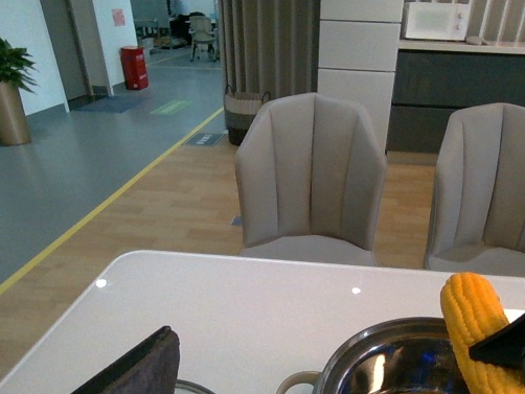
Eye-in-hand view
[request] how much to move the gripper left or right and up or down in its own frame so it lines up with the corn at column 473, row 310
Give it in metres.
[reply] It's 0.119 m right and 0.131 m down in the gripper's frame.
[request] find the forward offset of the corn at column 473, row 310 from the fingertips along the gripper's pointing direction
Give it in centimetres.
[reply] Around 18.4 cm to go.
